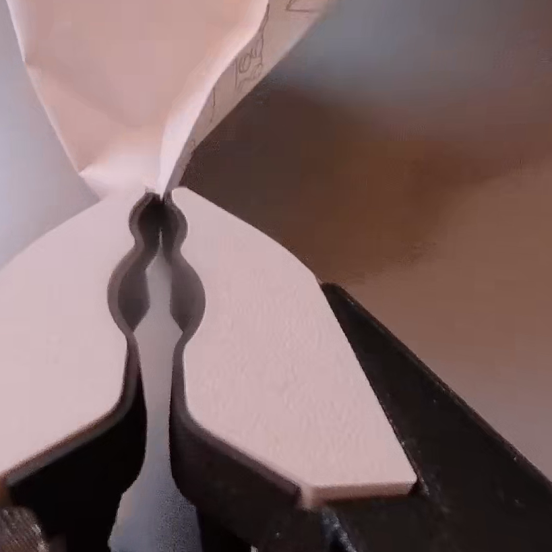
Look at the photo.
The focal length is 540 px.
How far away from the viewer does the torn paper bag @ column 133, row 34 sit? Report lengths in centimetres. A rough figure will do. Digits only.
12
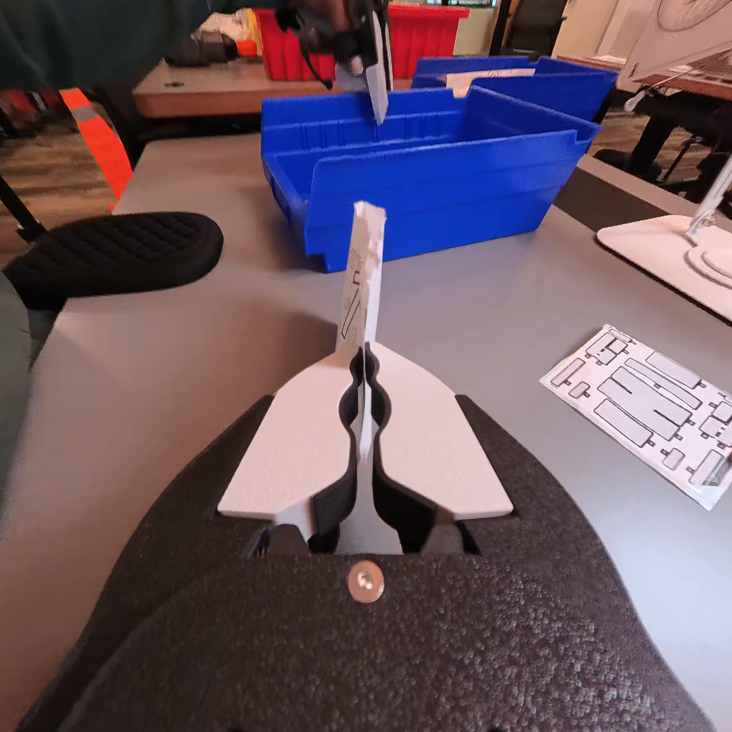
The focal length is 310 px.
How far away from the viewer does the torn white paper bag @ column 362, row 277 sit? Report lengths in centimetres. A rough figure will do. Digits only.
12
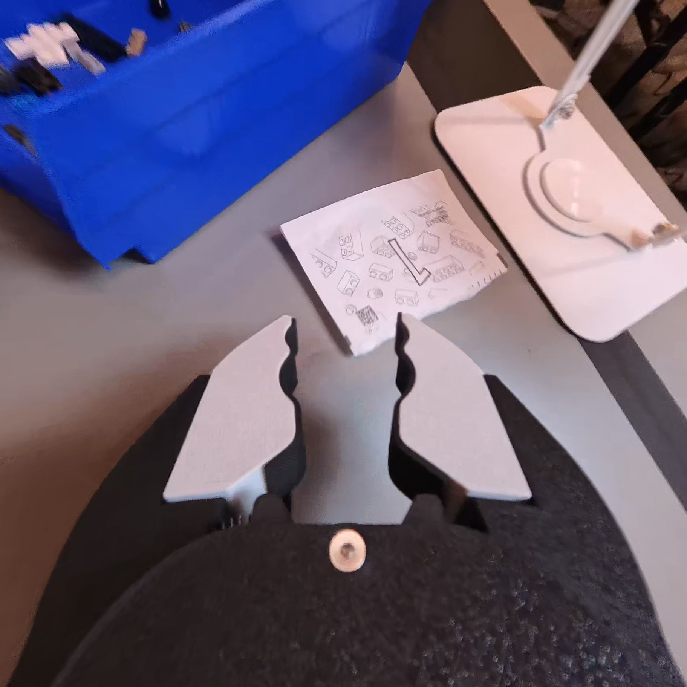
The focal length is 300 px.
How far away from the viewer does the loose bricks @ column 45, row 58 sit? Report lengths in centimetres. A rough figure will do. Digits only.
20
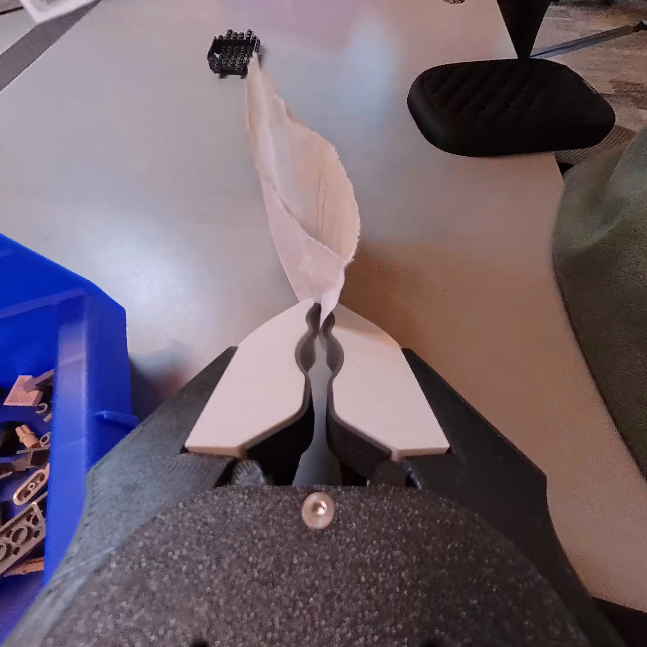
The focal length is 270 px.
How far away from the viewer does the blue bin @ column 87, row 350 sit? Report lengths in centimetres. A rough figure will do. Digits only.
11
